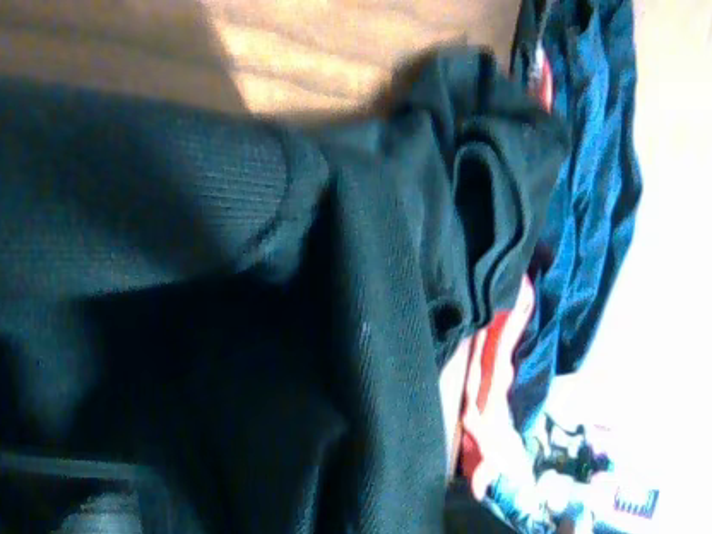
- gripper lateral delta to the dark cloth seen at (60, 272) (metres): left 0.030
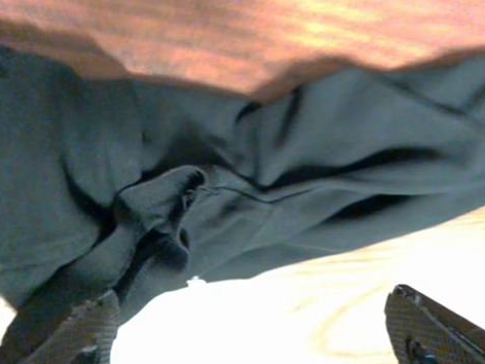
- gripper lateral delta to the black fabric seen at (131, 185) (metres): left 0.069
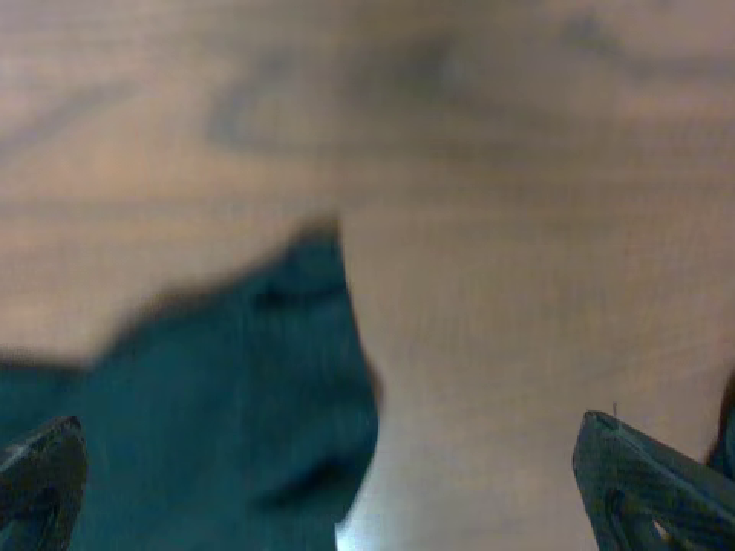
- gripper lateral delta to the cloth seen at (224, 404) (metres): left 0.047
